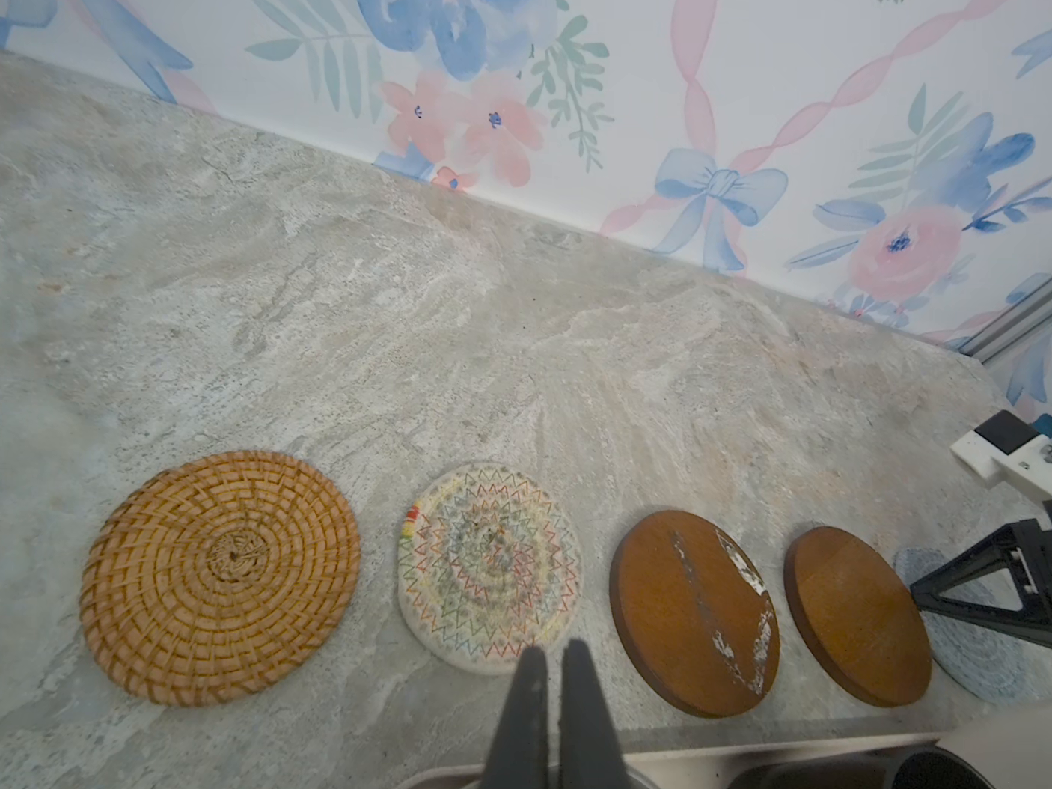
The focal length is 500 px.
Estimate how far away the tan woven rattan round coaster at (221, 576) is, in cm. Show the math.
Real span: about 10.4 cm
Edge pixels: (182, 466), (257, 690)
Apparent span = sqrt((257 - 182)^2 + (690 - 466)^2) = 236 px
Depth = focal length * real span / apparent span = 500 * 10.4 / 236 = 22.0 cm
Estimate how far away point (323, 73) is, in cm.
41.8
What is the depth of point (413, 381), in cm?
32.8
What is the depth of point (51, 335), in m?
0.261
